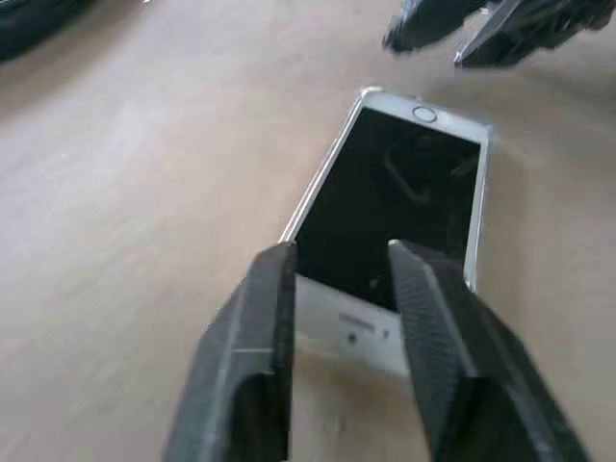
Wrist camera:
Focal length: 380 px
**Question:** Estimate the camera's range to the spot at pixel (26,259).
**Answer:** 123 mm

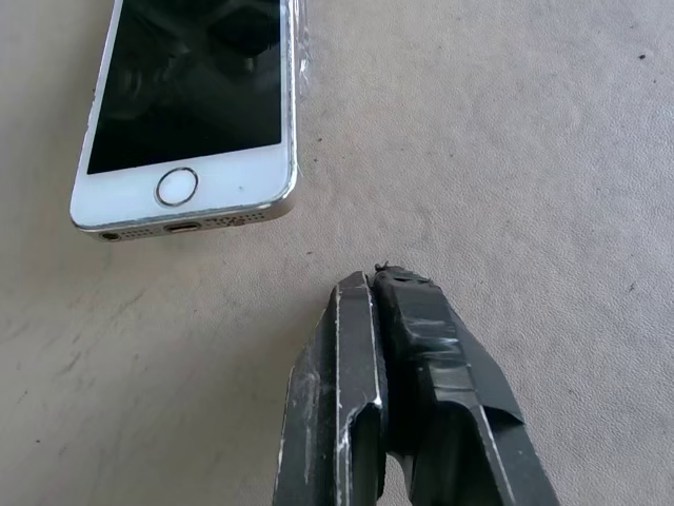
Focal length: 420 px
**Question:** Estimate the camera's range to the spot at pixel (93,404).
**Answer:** 107 mm

